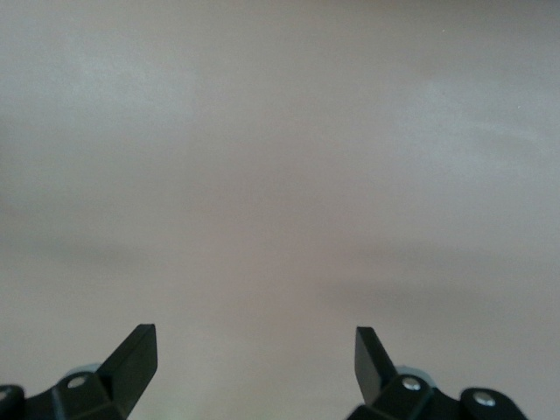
I'd like the distance from the camera to point (50, 280).
About 57.3 centimeters

What is the Euclidean distance between point (423, 316) and point (50, 280)?
About 64.9 centimeters

how far away is point (290, 367) from the camera in this shot
About 60.6 centimeters

Can you measure point (290, 367) to point (130, 260)?
About 33.6 centimeters

